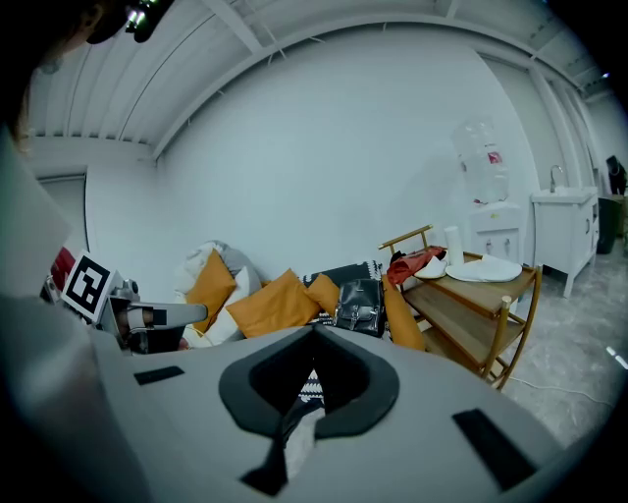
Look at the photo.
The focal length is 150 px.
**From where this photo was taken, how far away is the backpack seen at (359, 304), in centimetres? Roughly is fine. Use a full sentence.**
Looking through the camera, the backpack seen at (359, 304) is about 72 centimetres away.

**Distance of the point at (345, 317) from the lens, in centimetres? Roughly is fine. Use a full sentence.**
Relative to the camera, the point at (345, 317) sits at a depth of 71 centimetres.

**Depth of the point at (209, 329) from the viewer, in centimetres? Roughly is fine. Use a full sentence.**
The camera sees the point at (209, 329) at a depth of 79 centimetres.

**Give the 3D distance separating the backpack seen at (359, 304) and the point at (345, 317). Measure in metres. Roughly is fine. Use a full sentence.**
The real-world distance between the backpack seen at (359, 304) and the point at (345, 317) is approximately 0.10 metres.

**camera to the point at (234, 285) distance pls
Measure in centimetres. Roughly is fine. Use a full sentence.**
Measured from the camera, the point at (234, 285) is 80 centimetres away.

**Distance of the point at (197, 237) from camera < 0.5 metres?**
no

